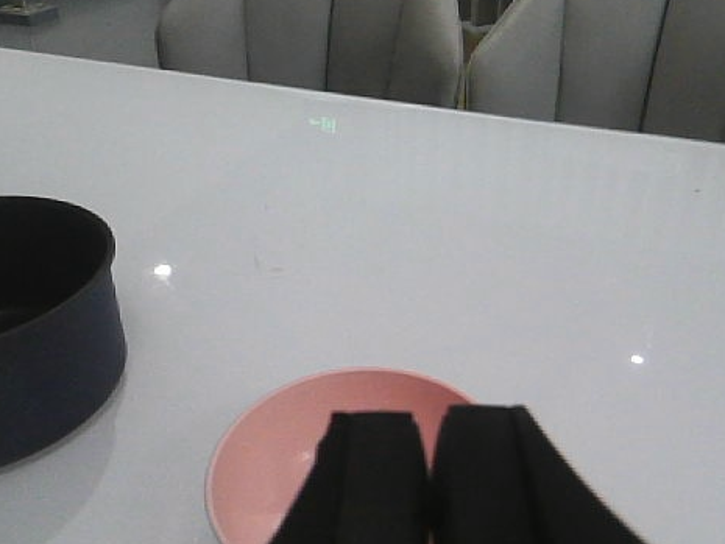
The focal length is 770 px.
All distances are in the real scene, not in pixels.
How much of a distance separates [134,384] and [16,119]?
51.7 cm

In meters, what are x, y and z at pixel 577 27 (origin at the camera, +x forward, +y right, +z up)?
(1.086, 0.309, 0.352)

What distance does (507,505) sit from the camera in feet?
0.288

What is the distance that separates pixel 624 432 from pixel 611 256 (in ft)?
0.689

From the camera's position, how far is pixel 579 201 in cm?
70.2

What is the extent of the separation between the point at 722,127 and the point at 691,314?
597 mm

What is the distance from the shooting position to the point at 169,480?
1.373 ft

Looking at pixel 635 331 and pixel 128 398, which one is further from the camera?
pixel 635 331

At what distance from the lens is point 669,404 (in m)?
0.465

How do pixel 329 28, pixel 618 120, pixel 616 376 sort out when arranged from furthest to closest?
pixel 329 28, pixel 618 120, pixel 616 376

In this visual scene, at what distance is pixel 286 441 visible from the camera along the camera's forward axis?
0.398 m

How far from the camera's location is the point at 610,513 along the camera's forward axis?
0.263 feet

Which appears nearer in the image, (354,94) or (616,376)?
(616,376)

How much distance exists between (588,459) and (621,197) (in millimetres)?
354

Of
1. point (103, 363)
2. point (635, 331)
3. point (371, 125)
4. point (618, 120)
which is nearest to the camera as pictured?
point (103, 363)

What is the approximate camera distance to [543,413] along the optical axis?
1.505 ft

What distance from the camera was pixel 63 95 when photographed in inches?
37.14

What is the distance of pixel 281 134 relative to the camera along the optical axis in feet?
2.770

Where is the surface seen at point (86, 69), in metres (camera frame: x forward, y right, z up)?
(1.032, -0.359, 0.265)

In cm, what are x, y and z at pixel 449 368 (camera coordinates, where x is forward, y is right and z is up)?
(49.8, 5.7, -6.3)

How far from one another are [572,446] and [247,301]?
25.4 centimetres

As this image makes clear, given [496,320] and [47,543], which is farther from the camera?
[496,320]

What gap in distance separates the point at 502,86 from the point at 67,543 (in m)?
0.867
